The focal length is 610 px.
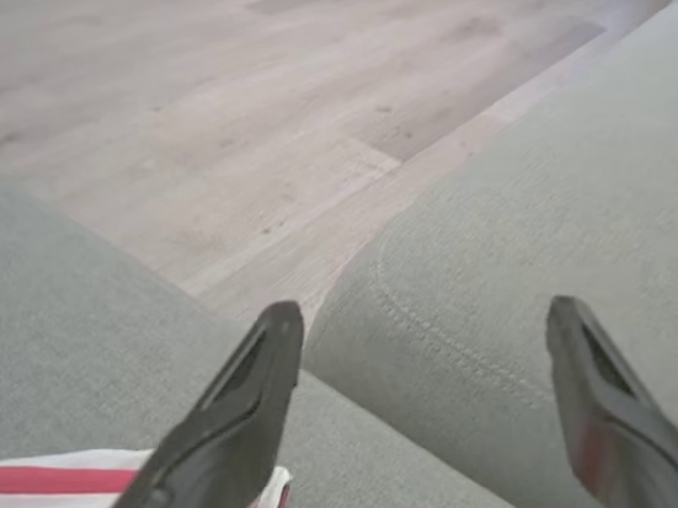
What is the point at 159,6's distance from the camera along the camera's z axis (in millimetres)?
1562

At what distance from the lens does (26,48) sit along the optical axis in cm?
131.9

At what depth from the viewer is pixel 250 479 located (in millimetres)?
82

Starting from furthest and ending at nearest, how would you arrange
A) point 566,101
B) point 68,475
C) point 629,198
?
point 566,101
point 629,198
point 68,475

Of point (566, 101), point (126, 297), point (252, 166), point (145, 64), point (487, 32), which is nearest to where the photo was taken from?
point (126, 297)

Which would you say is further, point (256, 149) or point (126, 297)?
point (256, 149)

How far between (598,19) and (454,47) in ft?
2.284

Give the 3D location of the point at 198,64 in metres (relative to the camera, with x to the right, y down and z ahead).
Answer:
(-0.296, -0.406, 1.353)

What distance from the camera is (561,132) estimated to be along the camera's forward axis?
550 millimetres

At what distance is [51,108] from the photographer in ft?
3.800

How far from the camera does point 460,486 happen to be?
0.918 ft

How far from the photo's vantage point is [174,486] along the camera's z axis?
0.071 meters

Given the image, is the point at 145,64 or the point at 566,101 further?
the point at 145,64

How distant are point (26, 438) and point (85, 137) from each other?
0.934 m

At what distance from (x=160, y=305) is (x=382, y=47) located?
52.33 inches

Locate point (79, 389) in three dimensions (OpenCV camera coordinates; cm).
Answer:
(-11.4, 6.0, 28.1)

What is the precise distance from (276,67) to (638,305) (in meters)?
1.157

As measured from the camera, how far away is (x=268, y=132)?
3.844 ft

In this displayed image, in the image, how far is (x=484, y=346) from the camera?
0.368 metres

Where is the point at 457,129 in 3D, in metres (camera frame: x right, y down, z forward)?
(0.249, -0.262, 1.260)

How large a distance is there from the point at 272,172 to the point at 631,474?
40.42 inches

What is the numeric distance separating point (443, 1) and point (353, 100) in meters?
0.781
